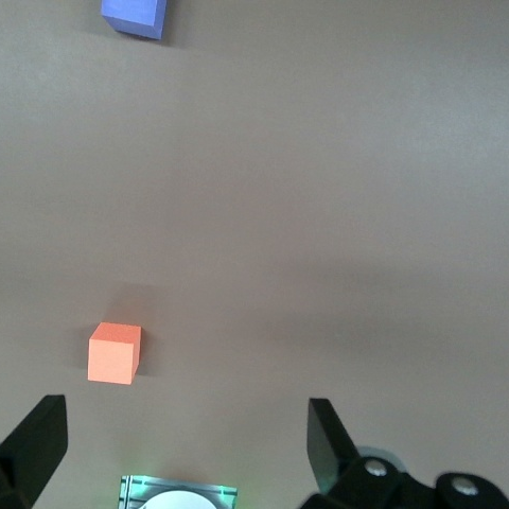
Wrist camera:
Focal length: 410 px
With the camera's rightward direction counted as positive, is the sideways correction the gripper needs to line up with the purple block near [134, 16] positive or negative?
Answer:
negative
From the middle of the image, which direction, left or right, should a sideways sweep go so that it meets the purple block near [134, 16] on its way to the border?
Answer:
left
